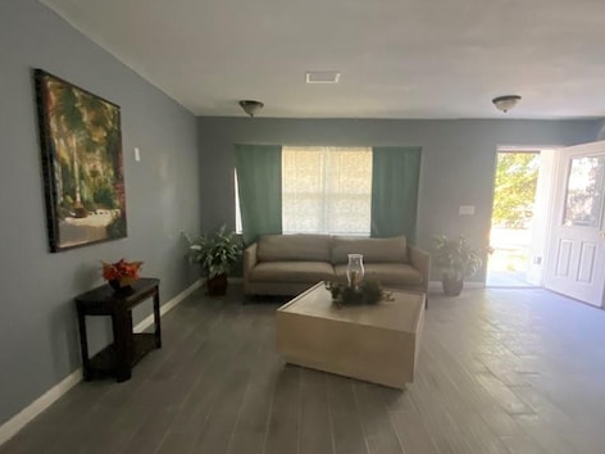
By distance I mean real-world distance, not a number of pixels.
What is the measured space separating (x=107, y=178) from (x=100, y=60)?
868 mm

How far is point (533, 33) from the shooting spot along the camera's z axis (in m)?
2.26

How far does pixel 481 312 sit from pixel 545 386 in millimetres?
1644

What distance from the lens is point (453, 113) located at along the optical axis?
14.7 feet

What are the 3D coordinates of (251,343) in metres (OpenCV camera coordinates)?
(-0.45, 1.05, 2.99)

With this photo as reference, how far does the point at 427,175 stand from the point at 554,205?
6.06 feet

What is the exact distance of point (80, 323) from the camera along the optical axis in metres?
2.28

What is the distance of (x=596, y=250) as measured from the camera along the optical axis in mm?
4156

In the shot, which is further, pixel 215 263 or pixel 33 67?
pixel 215 263

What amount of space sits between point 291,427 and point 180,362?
1186mm

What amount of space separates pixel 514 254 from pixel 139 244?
7.46 meters

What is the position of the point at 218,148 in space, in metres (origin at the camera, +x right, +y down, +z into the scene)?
(-1.19, -1.10, 4.90)

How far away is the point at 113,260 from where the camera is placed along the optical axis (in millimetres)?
2752

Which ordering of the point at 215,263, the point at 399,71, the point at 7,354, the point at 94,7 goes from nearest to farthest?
the point at 7,354, the point at 94,7, the point at 399,71, the point at 215,263

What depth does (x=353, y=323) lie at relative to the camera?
2.31 meters

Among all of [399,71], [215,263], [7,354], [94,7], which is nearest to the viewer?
[7,354]

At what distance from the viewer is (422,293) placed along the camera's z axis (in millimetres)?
3958

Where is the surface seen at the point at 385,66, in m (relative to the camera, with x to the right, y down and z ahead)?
(0.68, -1.31, 2.86)

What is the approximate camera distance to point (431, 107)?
4181 millimetres

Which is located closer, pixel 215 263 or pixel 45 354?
pixel 45 354

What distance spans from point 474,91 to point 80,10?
3.37m

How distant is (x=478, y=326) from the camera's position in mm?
3443
